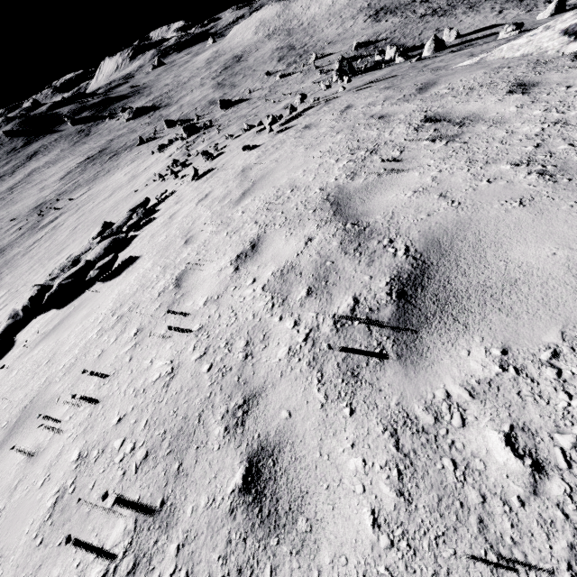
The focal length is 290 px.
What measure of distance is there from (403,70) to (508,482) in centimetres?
1436

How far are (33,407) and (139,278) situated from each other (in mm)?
2205

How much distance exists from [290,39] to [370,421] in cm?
9403

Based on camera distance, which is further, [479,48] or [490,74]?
[479,48]

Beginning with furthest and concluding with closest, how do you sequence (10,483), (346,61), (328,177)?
(346,61), (328,177), (10,483)

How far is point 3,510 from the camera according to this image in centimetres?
206

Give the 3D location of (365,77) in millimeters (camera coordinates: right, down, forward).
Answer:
(5260, -14427, 19688)

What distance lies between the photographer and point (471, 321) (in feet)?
5.10

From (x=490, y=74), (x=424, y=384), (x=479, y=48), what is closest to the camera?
(x=424, y=384)

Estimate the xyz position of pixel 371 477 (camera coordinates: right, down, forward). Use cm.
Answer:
(36, 81, 123)

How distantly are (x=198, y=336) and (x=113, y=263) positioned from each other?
4421 millimetres

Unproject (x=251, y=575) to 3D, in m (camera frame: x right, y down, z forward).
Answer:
(-0.15, 1.16, 1.16)

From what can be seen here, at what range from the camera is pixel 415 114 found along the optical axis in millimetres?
4562

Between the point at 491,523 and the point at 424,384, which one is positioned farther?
the point at 424,384

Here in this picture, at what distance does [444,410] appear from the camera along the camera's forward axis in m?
1.30

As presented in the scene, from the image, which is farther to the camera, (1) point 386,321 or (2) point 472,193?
(2) point 472,193

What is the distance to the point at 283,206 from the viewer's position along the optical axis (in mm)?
3842

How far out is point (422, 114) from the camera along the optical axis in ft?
14.6

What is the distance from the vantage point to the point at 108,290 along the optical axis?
5105 mm

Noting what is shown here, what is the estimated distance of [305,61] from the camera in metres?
48.6

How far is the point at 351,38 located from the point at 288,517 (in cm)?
6709

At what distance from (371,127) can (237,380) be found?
486cm

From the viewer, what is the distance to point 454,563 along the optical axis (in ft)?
3.15
